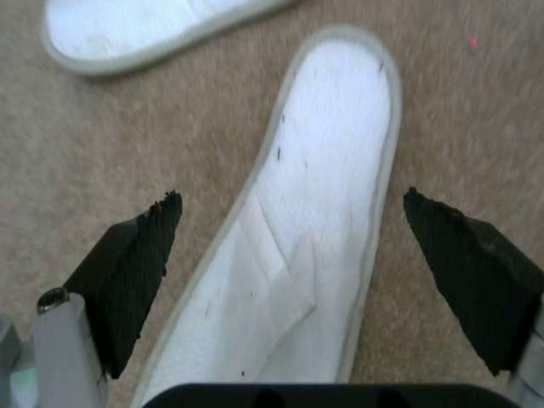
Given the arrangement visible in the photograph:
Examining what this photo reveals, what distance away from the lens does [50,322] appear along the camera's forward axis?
6.5cm

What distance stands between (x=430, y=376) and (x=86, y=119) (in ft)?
1.02

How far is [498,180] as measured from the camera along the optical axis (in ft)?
0.57

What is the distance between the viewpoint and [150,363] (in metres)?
0.18

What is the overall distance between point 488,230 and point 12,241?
329mm

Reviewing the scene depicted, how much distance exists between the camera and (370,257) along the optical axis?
0.17m

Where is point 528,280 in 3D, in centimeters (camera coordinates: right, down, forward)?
(6.7, 1.5, 7.2)

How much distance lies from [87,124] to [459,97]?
30.8cm

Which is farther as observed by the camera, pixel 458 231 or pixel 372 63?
pixel 372 63

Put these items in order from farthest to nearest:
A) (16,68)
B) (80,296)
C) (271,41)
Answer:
1. (16,68)
2. (271,41)
3. (80,296)

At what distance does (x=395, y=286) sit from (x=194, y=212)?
0.14 m

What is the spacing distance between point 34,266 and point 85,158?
77 mm

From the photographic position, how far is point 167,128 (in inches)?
9.21

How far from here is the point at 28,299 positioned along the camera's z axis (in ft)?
0.72

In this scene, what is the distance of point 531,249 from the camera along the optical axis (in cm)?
16.2

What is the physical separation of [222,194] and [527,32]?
233 mm

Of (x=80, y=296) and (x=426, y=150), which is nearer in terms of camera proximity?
(x=80, y=296)

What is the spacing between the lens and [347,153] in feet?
0.60

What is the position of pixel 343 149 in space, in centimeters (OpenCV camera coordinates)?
(4.8, -2.6, 18.5)

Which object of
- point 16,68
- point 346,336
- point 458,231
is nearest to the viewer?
point 458,231

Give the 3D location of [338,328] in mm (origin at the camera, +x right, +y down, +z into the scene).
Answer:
(39, 55, 160)

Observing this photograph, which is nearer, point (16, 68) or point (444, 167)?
point (444, 167)

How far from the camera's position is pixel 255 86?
226mm
